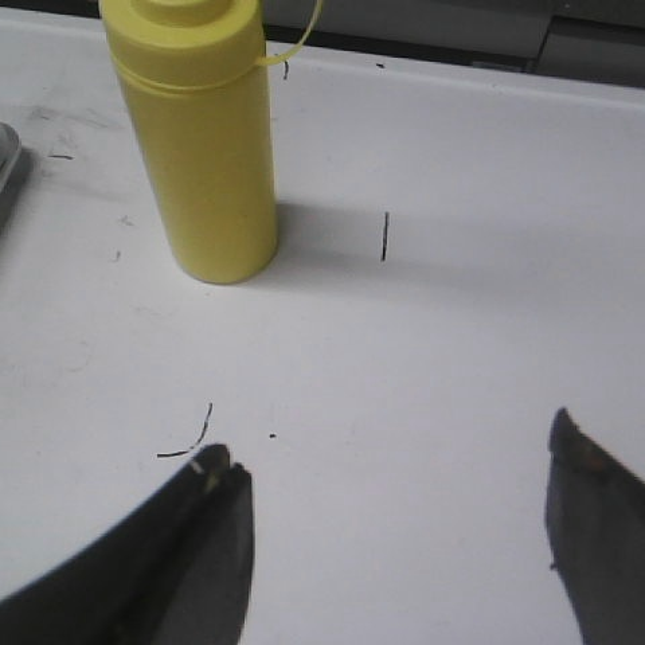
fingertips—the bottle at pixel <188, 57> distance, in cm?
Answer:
19.9 centimetres
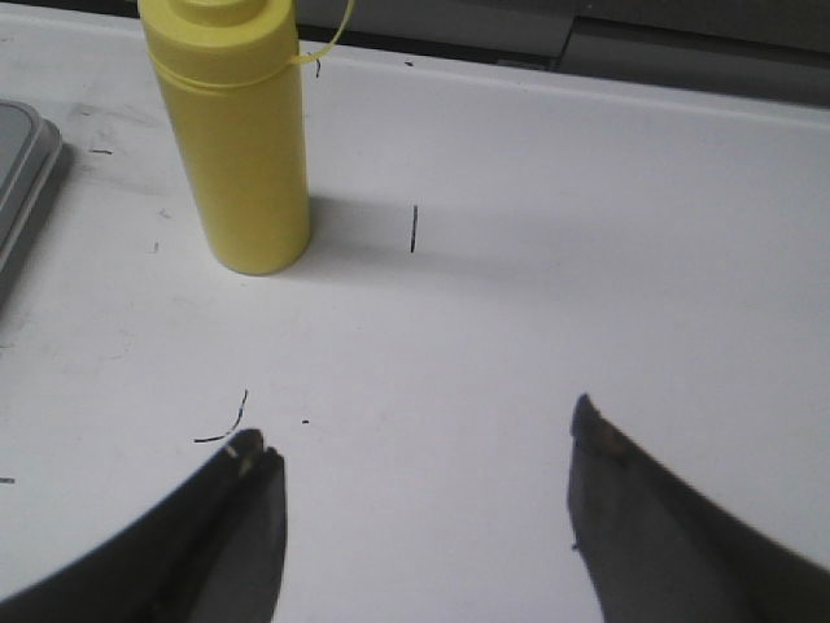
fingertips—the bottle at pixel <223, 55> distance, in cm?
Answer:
19.8 centimetres
